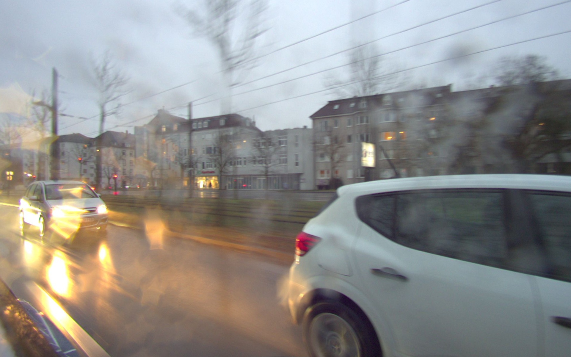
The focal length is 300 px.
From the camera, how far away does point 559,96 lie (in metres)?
20.1

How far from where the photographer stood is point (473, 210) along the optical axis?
67.2 inches

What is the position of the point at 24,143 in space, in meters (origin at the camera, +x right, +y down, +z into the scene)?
(-23.40, -2.99, 27.07)

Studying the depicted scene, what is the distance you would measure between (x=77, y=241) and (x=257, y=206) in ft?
31.6

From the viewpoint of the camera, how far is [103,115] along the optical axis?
14760mm

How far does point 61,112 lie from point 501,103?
33.9 m

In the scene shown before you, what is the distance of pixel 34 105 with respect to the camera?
17.7m

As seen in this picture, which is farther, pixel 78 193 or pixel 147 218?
pixel 147 218

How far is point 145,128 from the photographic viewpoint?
3009 inches

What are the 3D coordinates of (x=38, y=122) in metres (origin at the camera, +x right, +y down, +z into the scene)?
(-16.93, -3.74, 20.71)

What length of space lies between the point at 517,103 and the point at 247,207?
2088cm

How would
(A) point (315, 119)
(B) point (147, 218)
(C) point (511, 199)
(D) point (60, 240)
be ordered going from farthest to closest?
(A) point (315, 119)
(B) point (147, 218)
(D) point (60, 240)
(C) point (511, 199)

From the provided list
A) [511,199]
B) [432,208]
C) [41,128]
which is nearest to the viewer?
[511,199]

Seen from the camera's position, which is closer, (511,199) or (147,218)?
(511,199)

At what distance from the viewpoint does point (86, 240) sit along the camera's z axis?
9353mm

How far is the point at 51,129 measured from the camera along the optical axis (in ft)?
59.9

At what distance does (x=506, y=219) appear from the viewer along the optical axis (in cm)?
160

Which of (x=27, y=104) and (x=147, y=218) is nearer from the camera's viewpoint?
(x=147, y=218)

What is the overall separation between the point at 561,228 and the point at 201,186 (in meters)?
71.6

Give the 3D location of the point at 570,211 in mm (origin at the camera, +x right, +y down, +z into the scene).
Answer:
(1391, 161, 1428)

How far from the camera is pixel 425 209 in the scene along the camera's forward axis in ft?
6.48

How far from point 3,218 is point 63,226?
7.32m

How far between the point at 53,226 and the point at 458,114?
89.7ft
